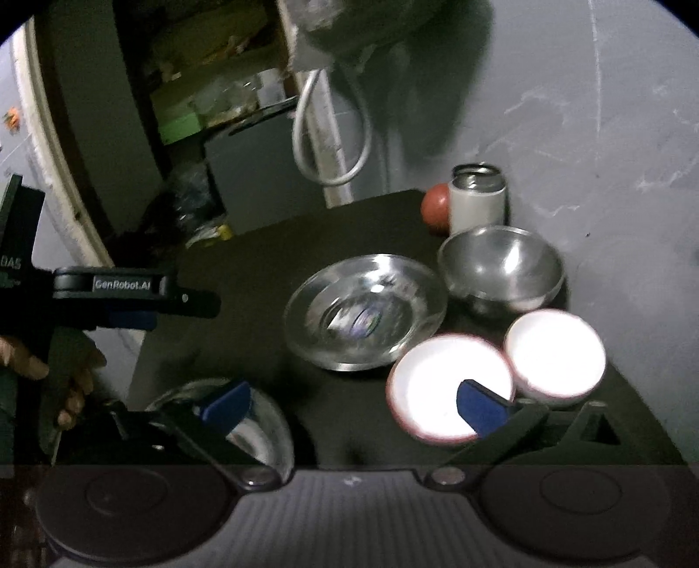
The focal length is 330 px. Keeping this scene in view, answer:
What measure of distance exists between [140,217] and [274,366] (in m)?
1.72

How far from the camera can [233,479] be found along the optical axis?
0.05 meters

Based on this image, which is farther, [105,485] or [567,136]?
[567,136]

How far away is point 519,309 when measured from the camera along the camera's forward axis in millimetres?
242

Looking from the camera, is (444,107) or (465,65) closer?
(465,65)

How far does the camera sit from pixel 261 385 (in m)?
0.28

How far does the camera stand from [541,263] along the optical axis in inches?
10.90

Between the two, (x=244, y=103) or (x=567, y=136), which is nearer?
(x=567, y=136)

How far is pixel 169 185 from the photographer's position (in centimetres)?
154.9

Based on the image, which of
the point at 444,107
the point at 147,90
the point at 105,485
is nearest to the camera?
the point at 105,485

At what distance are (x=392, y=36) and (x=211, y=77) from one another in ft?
5.53

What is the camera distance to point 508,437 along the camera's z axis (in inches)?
2.70

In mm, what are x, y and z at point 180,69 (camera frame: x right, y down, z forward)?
(-1001, -1336, 1281)

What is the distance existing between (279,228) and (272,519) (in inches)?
20.64

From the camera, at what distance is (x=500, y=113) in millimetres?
277

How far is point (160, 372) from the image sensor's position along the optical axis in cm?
31.1

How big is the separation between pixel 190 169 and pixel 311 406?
181.4 centimetres

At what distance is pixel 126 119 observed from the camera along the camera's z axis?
1.25m

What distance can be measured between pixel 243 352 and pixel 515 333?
25.5 centimetres

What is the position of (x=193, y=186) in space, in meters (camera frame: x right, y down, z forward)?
(-0.879, -0.634, 1.515)

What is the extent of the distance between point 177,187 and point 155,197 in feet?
0.54

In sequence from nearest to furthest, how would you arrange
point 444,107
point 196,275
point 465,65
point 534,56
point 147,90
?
point 534,56 < point 465,65 < point 444,107 < point 196,275 < point 147,90

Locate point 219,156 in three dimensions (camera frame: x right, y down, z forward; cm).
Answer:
(-46.1, -49.8, 94.7)
